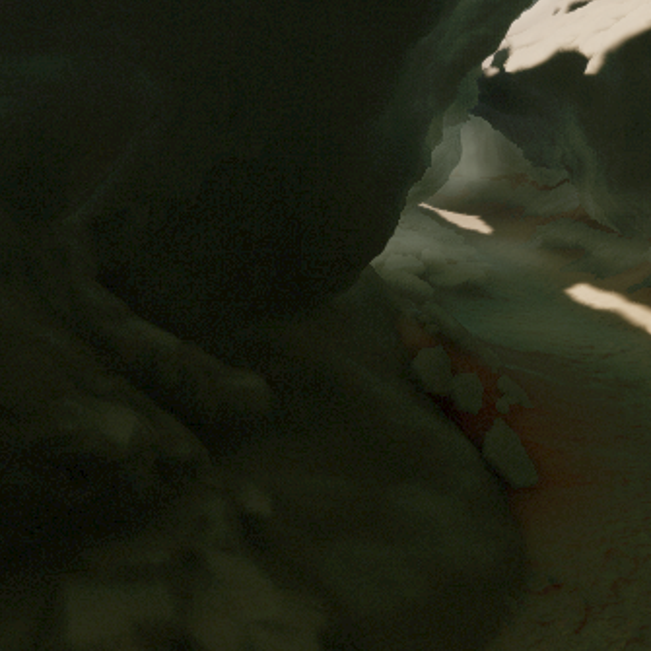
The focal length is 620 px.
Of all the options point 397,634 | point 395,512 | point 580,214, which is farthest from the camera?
point 580,214

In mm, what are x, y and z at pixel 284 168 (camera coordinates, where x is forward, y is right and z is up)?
(12243, -864, 3206)

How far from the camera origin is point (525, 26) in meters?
41.7

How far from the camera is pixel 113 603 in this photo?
7939 millimetres

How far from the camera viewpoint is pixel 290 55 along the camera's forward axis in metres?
11.9

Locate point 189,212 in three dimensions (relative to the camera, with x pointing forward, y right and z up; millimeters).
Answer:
(12100, -2773, 2296)

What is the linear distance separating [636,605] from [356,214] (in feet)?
26.5

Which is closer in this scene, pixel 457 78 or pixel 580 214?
pixel 457 78

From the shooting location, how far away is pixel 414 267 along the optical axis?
23704 mm

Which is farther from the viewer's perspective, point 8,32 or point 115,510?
point 8,32

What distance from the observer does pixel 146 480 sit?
343 inches

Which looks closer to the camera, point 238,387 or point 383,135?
point 238,387

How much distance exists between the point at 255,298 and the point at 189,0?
6.40 metres

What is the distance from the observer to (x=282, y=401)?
12.0 meters

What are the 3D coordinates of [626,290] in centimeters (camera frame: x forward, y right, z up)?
(2566, 1146, 154)

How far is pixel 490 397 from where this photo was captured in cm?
1444

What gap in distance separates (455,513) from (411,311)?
5.47 metres

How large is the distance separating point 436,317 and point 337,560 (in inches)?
287

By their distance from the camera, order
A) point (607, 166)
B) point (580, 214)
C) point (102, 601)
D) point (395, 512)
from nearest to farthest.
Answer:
point (102, 601), point (395, 512), point (607, 166), point (580, 214)

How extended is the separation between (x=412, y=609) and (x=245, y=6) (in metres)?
11.3

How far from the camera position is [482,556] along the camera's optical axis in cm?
1108

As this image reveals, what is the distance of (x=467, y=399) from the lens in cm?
1382

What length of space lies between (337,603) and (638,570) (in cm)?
552
